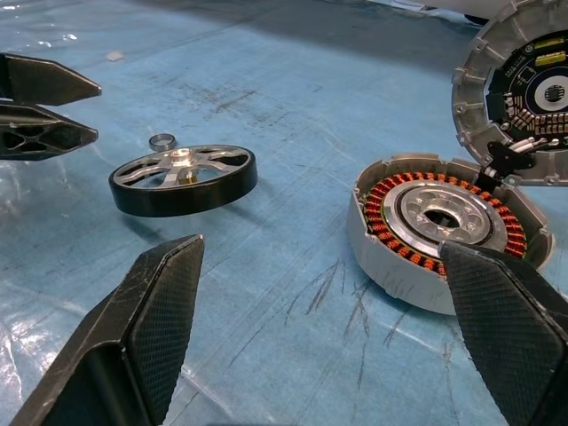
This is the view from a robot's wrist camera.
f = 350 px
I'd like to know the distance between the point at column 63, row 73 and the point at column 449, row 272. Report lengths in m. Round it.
roughly 0.25 meters

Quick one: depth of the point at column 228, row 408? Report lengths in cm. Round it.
roughly 14 centimeters

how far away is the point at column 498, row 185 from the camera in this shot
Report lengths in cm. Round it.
roughly 19 centimeters

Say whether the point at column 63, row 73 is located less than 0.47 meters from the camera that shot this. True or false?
true

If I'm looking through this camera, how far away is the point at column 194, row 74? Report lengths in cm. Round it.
roughly 38 centimeters

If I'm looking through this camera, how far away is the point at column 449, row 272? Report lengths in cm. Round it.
roughly 10 centimeters

